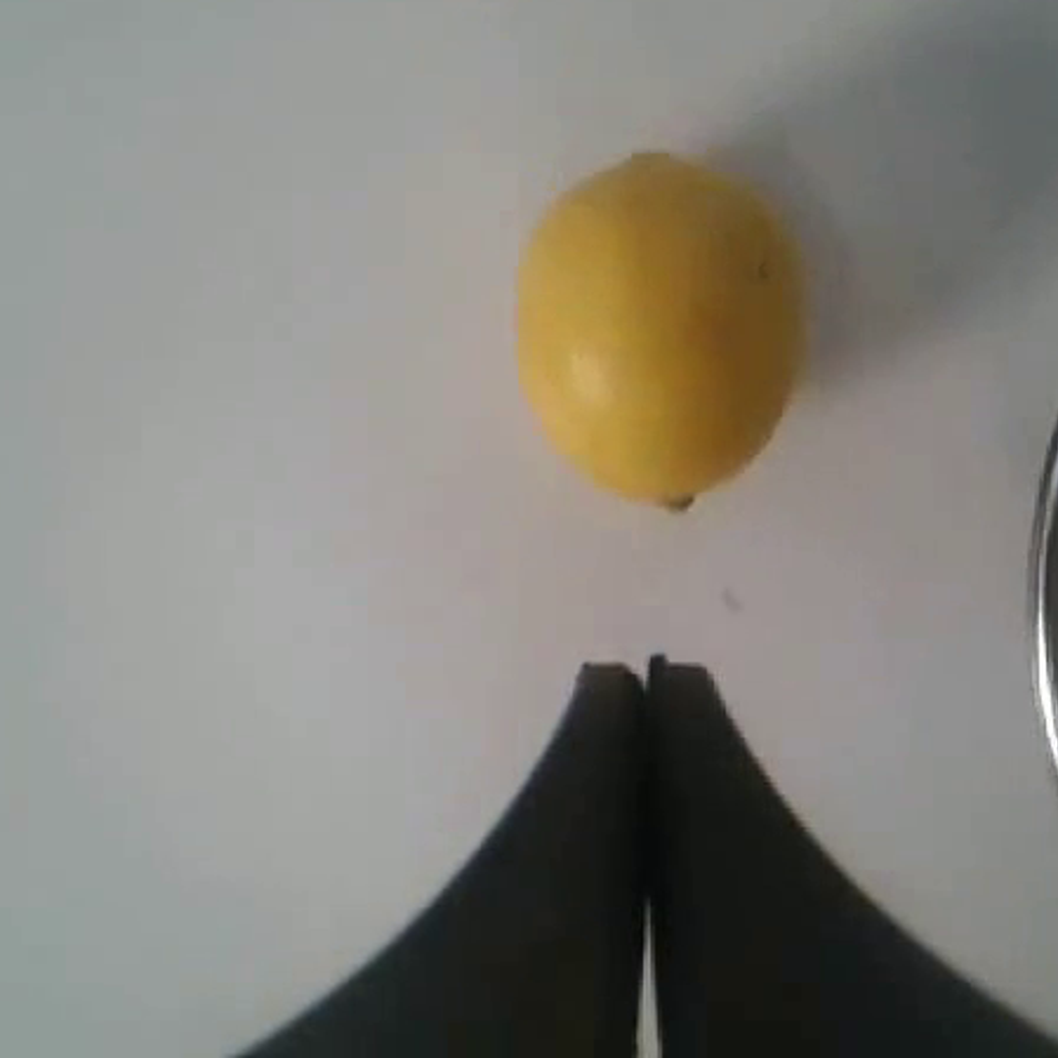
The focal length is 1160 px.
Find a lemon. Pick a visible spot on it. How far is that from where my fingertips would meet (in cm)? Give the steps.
Where the fingertips would meet: at (644, 749), depth ≈ 12.0 cm
Lemon: at (660, 328), depth ≈ 20.6 cm
Forward = object depth - fingertip depth = 20.6 - 12.0 = 8.6 cm
Right of the fingertips ≈ 0.4 cm
Down from the fingertips ≈ -5.2 cm
Straight-line distance = sqrt(forward^2 + right^2 + down^2) = sqrt(8.6^2 + 0.4^2 + (-5.2)^2) = 10.1 cm
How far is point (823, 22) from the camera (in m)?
0.258
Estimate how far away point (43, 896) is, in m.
0.265
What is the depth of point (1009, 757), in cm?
26.3
